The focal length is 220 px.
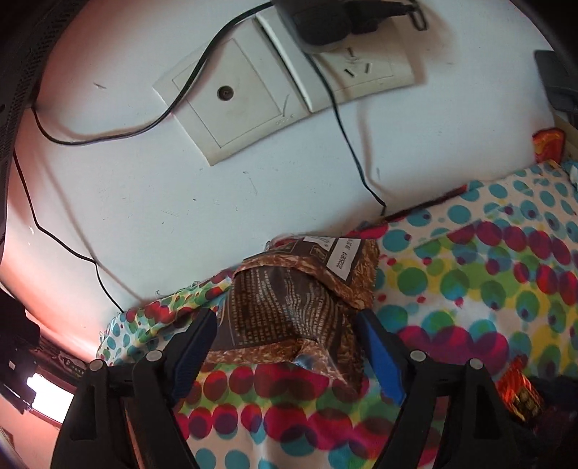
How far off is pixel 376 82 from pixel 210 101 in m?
0.113

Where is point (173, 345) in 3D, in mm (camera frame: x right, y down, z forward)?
(-46, 39, 76)

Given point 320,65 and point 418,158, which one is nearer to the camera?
point 320,65

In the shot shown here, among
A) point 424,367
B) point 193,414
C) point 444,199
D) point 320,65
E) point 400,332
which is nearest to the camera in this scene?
point 424,367

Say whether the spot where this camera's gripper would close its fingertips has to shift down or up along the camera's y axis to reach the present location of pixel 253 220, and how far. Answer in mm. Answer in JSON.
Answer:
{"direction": "up", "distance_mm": 60}

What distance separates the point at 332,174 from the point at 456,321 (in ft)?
0.471

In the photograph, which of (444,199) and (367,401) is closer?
(367,401)

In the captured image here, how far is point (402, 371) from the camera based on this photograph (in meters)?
0.063

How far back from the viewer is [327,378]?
0.129 m

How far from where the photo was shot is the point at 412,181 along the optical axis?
169 millimetres

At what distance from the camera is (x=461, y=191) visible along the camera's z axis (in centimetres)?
16.3

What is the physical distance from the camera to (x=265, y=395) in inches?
5.33

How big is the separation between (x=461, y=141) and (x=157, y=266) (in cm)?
35.6

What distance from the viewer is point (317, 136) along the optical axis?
14.6 cm

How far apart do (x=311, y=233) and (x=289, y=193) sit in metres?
0.048

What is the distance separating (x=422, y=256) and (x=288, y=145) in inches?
5.29

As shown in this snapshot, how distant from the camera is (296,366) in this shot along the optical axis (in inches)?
5.65

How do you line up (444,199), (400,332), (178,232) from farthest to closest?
(178,232) → (444,199) → (400,332)

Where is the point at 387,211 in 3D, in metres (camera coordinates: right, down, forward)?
(0.097, -0.035, 0.192)

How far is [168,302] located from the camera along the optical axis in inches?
10.70

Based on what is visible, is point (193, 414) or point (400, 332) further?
point (193, 414)

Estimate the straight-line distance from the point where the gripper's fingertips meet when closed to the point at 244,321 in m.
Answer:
0.026

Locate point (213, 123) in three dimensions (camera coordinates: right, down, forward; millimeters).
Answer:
(-50, -87, 131)

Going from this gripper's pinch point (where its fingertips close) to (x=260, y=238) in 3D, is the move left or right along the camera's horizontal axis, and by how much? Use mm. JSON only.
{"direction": "left", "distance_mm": 24}

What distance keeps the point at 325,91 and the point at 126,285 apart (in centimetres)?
35.3

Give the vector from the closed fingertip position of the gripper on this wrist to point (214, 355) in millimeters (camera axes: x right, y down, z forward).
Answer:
(-47, 36, 0)

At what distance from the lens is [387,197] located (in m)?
0.182
